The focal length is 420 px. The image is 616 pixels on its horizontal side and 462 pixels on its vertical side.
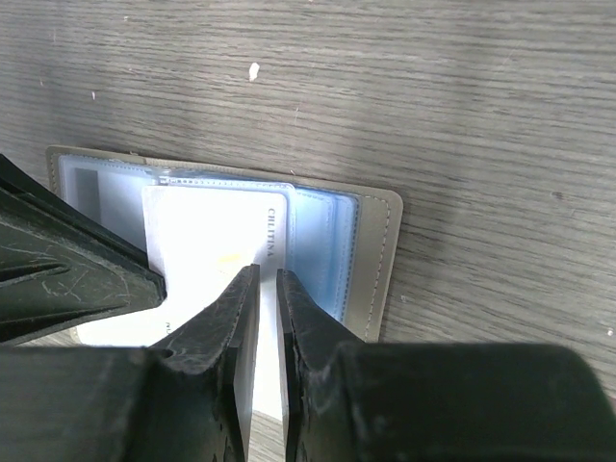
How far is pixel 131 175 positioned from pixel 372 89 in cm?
9.8

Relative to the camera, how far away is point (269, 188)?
0.146 metres

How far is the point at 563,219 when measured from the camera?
120 millimetres

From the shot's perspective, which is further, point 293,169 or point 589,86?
point 293,169

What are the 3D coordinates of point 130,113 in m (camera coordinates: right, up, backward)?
(-0.074, 0.049, -0.167)

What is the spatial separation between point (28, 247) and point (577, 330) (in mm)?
175

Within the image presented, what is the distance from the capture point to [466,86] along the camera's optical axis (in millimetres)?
121

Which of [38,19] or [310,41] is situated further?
[38,19]

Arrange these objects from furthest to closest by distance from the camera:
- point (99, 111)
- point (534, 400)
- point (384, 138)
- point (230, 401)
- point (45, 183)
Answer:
1. point (45, 183)
2. point (99, 111)
3. point (384, 138)
4. point (230, 401)
5. point (534, 400)

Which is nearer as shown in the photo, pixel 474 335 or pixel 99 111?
pixel 474 335

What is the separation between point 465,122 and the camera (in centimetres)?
12.3

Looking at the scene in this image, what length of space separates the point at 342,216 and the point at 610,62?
3.16 inches

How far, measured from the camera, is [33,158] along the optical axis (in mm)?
198

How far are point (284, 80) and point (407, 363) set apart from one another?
0.124m

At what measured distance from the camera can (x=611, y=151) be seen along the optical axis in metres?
0.113

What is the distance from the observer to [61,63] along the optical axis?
0.176 metres

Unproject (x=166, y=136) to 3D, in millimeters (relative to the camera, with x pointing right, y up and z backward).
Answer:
(-58, 38, -164)

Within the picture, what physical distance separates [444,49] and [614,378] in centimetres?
10.6

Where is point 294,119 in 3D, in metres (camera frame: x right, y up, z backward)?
(-0.005, 0.038, -0.142)

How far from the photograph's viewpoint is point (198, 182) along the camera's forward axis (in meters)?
0.150

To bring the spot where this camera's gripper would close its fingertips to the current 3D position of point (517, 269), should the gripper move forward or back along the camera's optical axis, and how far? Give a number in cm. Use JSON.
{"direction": "back", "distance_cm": 2.1}

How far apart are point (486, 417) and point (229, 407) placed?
5.4 cm

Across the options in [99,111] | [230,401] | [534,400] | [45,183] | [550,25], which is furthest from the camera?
[45,183]

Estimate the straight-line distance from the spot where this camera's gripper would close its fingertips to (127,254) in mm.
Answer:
55

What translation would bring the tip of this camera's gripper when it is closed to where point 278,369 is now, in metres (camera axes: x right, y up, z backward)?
(0.004, -0.036, -0.012)

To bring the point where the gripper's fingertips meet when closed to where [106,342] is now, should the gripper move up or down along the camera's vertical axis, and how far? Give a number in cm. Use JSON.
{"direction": "down", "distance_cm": 3.7}

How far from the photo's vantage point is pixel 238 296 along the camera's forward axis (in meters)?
0.112
